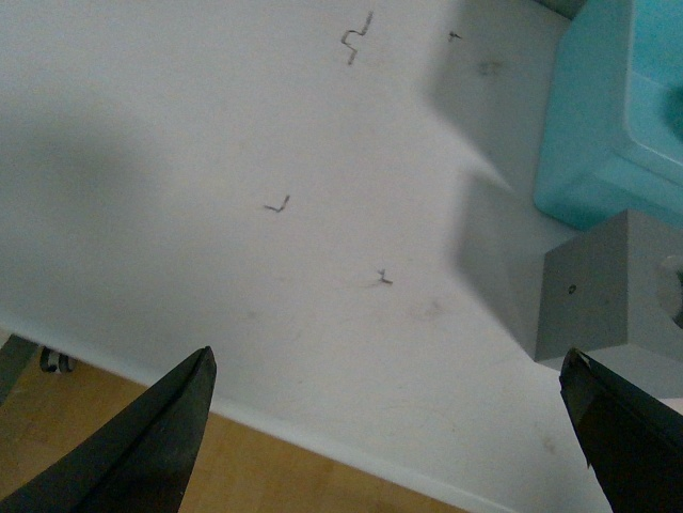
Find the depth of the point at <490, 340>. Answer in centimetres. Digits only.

30.1

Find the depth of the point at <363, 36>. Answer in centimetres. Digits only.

37.5

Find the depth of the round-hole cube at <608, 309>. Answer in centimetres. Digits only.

24.9

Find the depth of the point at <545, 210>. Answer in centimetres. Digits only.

34.5

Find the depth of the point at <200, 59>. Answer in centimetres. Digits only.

32.8

